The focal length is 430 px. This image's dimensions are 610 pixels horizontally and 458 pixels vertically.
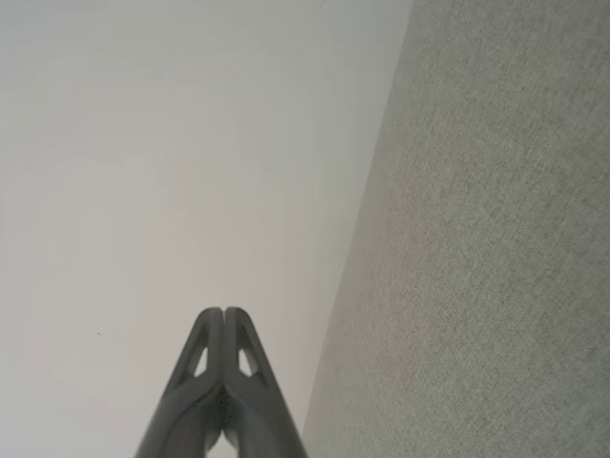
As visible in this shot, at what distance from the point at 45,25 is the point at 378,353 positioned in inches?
17.46

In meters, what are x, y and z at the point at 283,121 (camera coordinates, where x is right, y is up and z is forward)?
(-0.026, 0.128, 0.517)

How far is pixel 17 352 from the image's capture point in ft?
1.766

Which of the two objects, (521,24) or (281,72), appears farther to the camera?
(281,72)

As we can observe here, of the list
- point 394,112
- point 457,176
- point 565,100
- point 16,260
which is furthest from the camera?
point 16,260

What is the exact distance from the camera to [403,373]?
27.6 centimetres

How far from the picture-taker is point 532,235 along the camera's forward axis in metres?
0.179

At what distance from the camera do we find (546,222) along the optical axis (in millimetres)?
173

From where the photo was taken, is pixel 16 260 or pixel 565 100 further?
pixel 16 260

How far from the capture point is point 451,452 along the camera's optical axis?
0.734 ft

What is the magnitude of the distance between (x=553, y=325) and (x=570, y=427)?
34mm

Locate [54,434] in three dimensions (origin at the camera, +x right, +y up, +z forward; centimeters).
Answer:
(-40.6, -34.0, 62.4)

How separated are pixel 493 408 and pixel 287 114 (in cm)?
39.7

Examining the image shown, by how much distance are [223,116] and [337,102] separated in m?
0.141

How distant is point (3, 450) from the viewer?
606mm

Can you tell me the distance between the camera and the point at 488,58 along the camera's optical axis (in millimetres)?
211

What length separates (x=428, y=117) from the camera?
26.6 centimetres

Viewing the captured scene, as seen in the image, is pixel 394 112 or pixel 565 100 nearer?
pixel 565 100

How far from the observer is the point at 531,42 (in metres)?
0.184

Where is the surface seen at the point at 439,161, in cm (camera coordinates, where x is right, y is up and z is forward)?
(7.1, 3.6, 24.7)

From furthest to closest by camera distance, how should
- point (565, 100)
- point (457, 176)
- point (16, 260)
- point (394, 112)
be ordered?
point (16, 260) > point (394, 112) > point (457, 176) > point (565, 100)

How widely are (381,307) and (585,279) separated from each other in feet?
0.563
